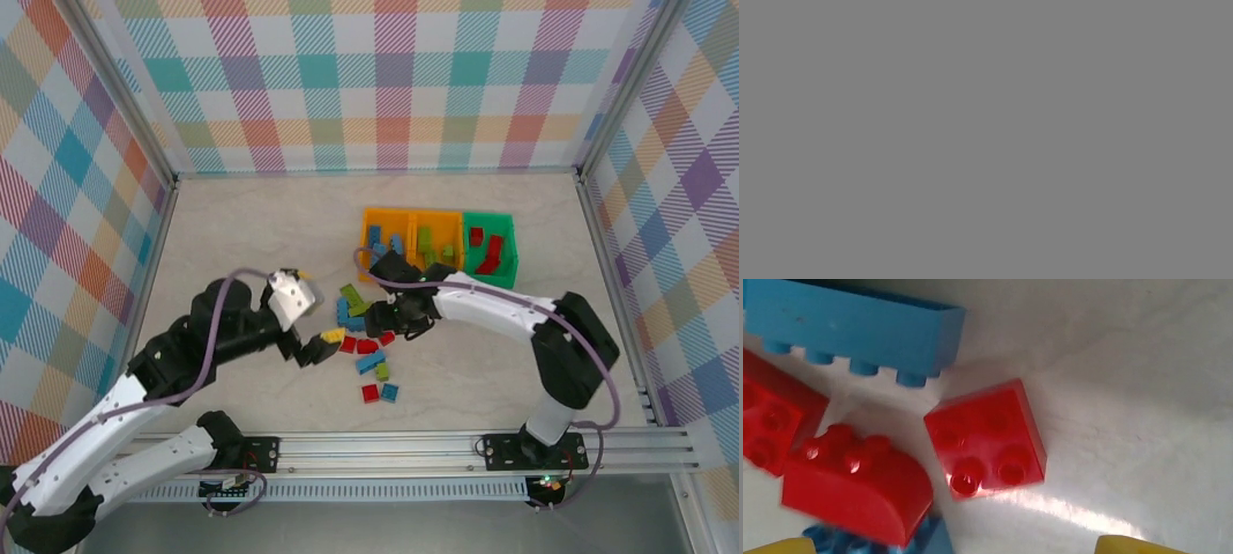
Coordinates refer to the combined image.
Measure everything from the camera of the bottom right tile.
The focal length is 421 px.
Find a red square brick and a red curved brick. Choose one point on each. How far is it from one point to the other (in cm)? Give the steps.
Red square brick: pixel (987, 437), depth: about 13.3 cm
Red curved brick: pixel (856, 479), depth: about 13.6 cm
Difference in the image plane: about 4.4 cm
Depth difference = 13.6 - 13.3 = 0.3 cm
Distance = sqrt(difference in the image plane^2 + depth difference^2) = sqrt(4.4^2 + 0.3^2) = 4.4 cm
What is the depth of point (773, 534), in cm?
19.1
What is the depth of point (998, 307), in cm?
14.1
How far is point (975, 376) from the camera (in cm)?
14.8
